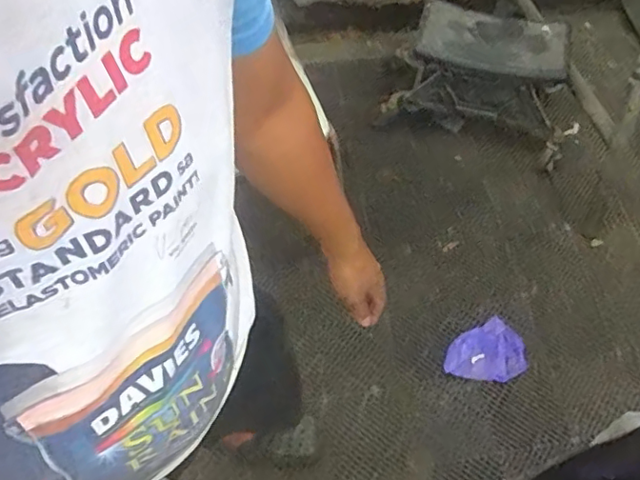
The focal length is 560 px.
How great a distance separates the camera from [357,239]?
665mm

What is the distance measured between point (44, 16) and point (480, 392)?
1.419 m

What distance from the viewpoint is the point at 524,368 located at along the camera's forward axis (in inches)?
55.66

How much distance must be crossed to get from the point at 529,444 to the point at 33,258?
1385mm

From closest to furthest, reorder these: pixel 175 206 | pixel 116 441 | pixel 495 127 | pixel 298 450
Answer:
pixel 175 206 < pixel 116 441 < pixel 298 450 < pixel 495 127

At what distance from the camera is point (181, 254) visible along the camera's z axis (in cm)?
34.3

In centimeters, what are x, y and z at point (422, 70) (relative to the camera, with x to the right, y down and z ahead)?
(33.7, -55.6, 182.7)

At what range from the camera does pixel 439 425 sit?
1.424 m

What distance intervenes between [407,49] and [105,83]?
1800mm

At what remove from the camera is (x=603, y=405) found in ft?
4.630

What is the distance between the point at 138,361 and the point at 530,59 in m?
1.520

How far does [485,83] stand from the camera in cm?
166.5

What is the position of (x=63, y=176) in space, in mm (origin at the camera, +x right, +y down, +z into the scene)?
(-114, -28, 258)

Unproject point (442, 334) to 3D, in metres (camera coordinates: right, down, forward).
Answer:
(0.339, 0.263, 1.537)

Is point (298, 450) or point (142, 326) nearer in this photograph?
point (142, 326)

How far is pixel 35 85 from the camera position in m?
0.232

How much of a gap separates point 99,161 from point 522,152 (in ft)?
5.422

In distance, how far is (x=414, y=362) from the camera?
1505 mm

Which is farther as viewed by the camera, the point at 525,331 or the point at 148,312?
the point at 525,331

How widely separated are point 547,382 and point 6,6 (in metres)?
1.507

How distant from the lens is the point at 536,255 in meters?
1.646

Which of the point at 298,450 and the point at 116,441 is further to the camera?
the point at 298,450

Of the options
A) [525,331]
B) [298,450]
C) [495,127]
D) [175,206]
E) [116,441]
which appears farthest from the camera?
[495,127]
